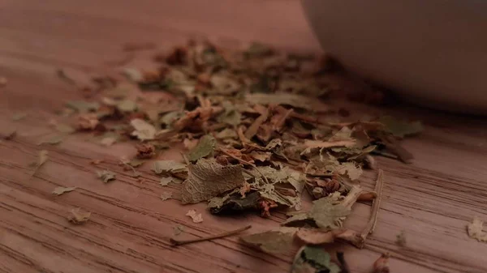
**Question:** Is the scattered herb flake @ (209, 181)'s width under 2cm? Reply YES or NO.
**Answer:** YES

**Question:** Q: distance between the scattered herb flake @ (209, 181) and the dried leaf @ (288, 100)? (Unit: centimeters)
**Answer:** 3.9

**Question:** Which is farther away in this picture, the scattered herb flake @ (209, 181) or the dried leaf @ (288, 100)?
**Answer:** dried leaf

**Question:** longest dimension the thin twig @ (209, 237)
(Unit: centimeters)
**Answer:** 1.5

